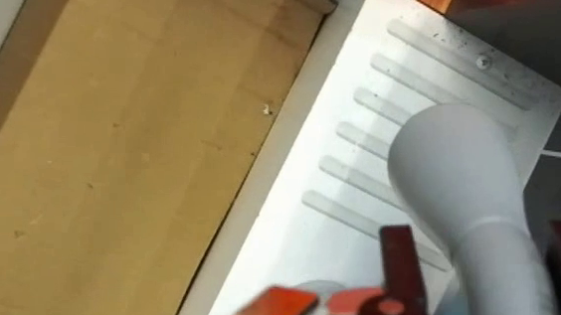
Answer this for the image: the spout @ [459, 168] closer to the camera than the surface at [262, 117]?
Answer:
yes
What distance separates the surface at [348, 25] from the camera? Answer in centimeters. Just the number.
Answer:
36.1
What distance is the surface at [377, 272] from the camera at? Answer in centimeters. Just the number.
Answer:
35.2
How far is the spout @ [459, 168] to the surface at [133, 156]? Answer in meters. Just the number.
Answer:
0.272
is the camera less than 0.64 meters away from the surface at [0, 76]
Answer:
yes
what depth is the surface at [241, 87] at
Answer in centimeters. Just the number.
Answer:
43.8
